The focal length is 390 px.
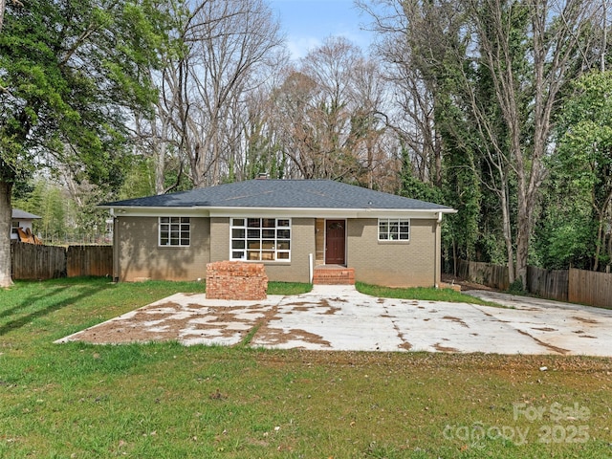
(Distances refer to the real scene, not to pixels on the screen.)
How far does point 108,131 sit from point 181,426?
412 inches

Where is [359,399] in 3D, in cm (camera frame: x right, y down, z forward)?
(55, 175, 403)

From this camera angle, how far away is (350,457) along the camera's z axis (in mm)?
2971

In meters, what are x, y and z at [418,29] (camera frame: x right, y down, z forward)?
(5.32, -9.48, 18.45)

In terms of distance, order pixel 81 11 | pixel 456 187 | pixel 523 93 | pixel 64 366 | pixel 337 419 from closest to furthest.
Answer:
pixel 337 419, pixel 64 366, pixel 81 11, pixel 523 93, pixel 456 187

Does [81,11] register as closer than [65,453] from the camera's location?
No

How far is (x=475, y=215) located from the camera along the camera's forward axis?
1991cm

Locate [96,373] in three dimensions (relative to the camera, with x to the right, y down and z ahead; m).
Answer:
(-2.50, 1.71, 4.64)

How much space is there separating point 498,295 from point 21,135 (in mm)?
16765

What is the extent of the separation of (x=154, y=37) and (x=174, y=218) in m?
5.95

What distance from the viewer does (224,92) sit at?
853 inches

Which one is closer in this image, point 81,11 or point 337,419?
point 337,419

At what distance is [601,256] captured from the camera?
12570mm

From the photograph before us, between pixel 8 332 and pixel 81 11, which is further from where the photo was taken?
pixel 81 11

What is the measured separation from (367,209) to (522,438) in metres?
10.5

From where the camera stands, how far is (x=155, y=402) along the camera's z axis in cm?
387

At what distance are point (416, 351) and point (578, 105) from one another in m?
11.1

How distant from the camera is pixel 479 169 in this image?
1933 centimetres

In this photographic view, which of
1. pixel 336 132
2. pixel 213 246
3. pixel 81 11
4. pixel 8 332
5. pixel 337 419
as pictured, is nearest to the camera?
pixel 337 419

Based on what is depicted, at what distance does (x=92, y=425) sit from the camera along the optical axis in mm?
3377

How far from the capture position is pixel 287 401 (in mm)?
3967

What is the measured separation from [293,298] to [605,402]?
24.5 ft

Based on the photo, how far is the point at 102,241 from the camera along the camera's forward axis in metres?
40.0
